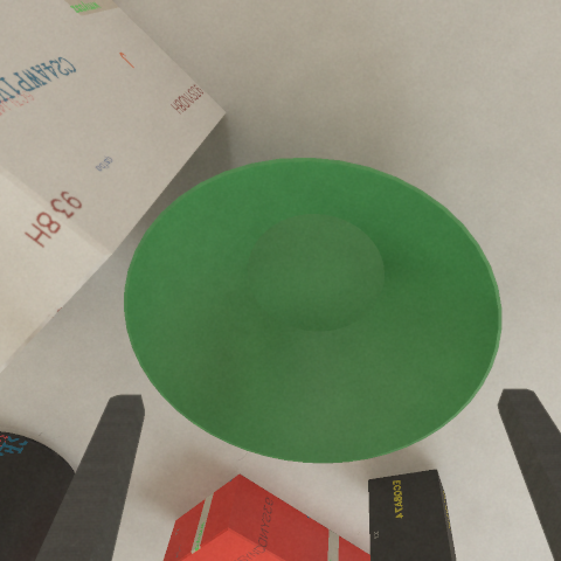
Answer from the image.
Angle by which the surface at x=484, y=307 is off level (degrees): 59
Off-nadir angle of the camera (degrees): 33
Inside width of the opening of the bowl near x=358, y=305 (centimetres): 11.5
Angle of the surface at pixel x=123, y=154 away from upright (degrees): 0
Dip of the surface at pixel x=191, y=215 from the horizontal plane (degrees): 53
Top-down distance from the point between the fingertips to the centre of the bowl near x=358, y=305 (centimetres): 1.7
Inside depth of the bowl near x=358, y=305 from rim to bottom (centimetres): 3.7
